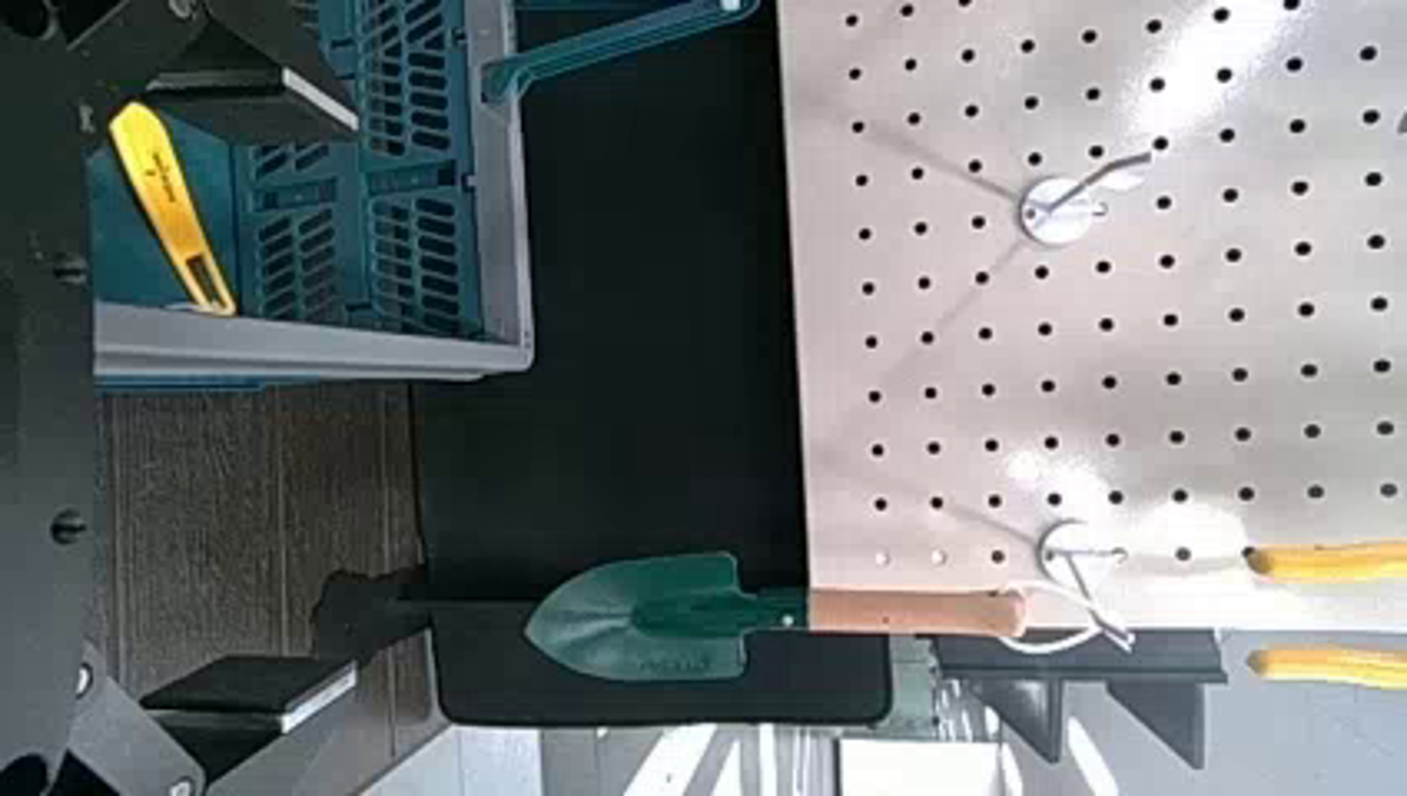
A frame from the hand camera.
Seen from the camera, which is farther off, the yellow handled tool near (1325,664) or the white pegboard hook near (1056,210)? The white pegboard hook.
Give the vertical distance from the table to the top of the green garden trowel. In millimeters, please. 132 mm.
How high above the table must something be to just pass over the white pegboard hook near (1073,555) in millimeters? 36 mm.
